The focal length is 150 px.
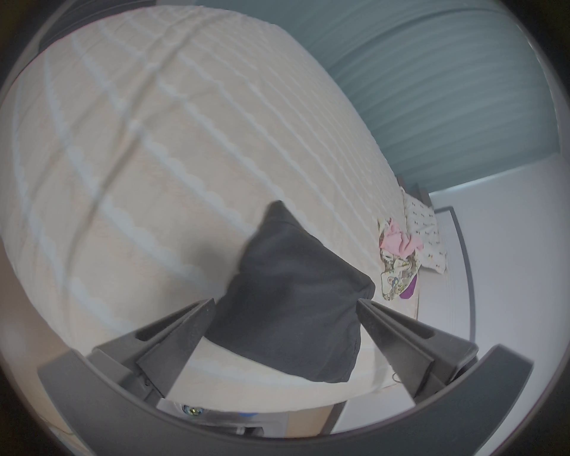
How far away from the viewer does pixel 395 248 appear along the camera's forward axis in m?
0.446

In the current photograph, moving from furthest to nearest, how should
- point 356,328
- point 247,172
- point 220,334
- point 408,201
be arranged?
point 408,201 → point 356,328 → point 247,172 → point 220,334

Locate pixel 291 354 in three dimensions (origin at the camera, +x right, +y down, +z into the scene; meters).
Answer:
(0.009, 0.154, 0.154)

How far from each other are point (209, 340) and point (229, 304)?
4.6cm

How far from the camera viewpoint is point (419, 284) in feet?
2.971

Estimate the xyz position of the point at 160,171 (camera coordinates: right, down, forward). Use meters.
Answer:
(-0.129, -0.058, 0.127)

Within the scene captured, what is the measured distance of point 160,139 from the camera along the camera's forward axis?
0.129 m

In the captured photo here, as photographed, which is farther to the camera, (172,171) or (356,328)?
(356,328)

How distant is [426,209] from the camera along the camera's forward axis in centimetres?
109.1

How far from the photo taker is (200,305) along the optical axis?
0.077 m

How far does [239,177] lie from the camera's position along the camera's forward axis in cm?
18.9

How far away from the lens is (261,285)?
15.5cm

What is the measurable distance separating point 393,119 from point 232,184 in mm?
1597

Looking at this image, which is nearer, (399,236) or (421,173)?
(399,236)

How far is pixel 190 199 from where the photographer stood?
0.476 feet

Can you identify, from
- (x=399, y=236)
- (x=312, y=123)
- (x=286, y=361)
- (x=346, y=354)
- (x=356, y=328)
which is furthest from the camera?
(x=399, y=236)

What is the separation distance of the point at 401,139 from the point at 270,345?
5.758 ft

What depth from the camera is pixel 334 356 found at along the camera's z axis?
0.691 ft

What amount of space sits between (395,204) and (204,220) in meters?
1.036

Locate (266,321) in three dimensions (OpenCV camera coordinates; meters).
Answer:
(-0.019, 0.098, 0.146)

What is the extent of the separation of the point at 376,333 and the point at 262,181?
207 millimetres

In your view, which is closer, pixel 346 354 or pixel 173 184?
pixel 173 184

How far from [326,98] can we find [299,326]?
29.35 inches
